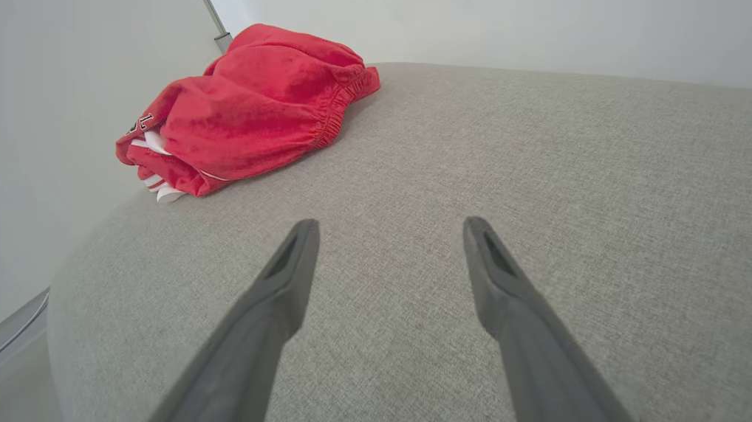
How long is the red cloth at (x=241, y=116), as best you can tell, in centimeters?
21.8 cm

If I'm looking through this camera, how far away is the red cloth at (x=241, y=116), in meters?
0.302 m

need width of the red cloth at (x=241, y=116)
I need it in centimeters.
11.7 cm

